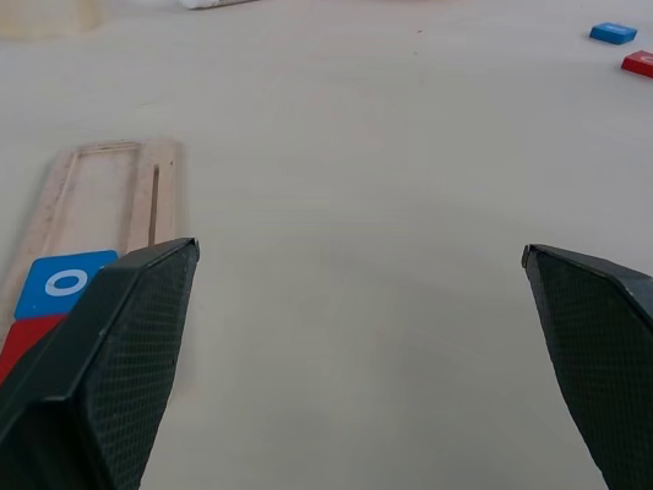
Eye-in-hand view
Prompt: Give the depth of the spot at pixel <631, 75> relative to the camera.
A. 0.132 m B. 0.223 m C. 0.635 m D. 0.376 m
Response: D.

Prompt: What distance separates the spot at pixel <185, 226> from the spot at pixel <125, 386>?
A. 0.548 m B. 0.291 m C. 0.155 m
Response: C.

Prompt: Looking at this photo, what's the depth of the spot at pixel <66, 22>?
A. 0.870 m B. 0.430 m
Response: B.

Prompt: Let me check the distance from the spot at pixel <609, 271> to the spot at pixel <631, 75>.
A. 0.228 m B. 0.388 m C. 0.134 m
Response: B.

